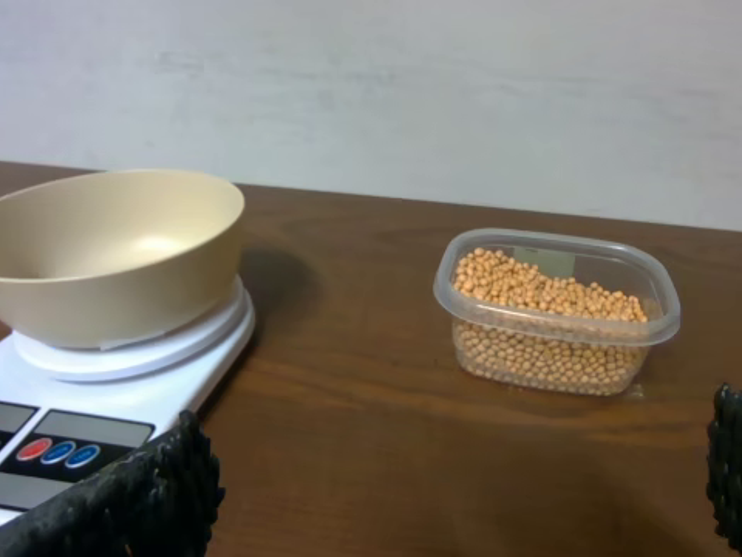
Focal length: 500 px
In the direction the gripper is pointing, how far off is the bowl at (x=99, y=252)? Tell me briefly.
I'd say 27.9 cm.
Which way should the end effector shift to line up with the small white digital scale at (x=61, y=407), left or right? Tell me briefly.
The answer is left.
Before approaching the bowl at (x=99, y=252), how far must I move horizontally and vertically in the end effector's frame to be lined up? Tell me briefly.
Move 26.7 cm to the left and 7.0 cm down.
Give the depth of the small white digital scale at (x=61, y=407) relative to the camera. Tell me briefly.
Its depth is about 28.6 cm.
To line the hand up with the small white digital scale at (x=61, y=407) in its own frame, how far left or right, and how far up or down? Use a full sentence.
Move the gripper 22.3 cm to the left and 11.7 cm down.
